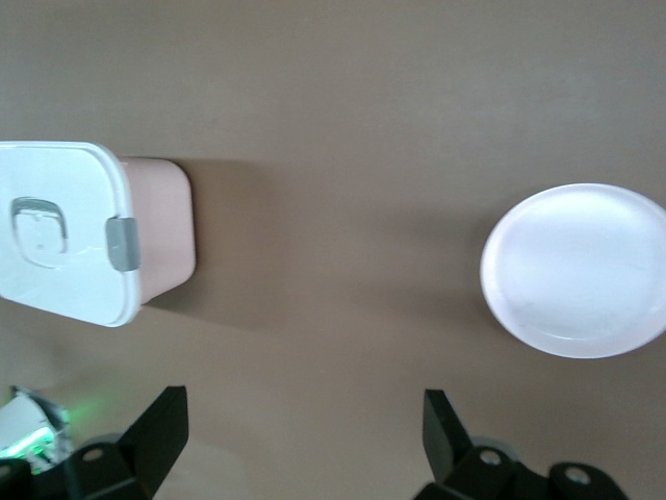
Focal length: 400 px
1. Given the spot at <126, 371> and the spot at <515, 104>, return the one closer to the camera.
spot at <515, 104>
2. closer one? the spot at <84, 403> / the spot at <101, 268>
spot at <101, 268>
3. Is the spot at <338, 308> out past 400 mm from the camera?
Yes.
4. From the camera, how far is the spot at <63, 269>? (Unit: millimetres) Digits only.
542
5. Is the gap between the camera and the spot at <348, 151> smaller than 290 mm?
No.
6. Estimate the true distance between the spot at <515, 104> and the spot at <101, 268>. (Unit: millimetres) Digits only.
525
